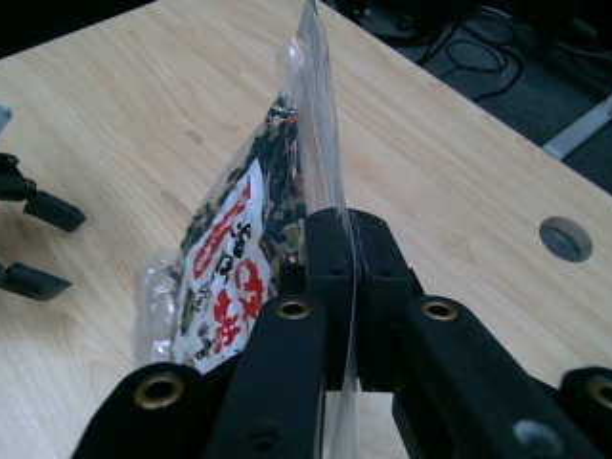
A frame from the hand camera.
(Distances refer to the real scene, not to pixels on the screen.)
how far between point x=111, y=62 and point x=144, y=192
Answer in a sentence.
They're about 0.189 m apart.
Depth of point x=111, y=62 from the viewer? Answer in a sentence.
Its depth is about 0.462 m.
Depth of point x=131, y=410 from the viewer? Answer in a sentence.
Its depth is about 0.054 m.
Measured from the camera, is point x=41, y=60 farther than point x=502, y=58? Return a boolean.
false
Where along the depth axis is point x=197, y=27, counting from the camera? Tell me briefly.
0.505 m or so.
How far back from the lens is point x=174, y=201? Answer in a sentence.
I'd estimate 0.373 m.
